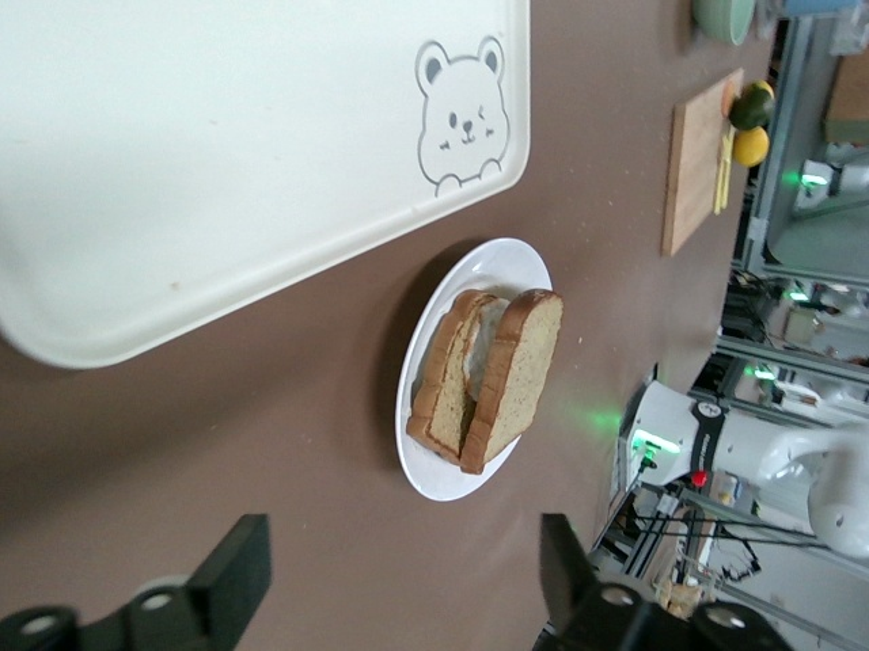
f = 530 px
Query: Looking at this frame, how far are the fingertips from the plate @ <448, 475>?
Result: The Euclidean distance from the gripper fingertips to the plate @ <448, 475> is 28.9 cm.
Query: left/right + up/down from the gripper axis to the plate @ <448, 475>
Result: The alignment correction needed for the plate @ <448, 475> in the tool frame is 1.8 cm to the right and 8.4 cm down.
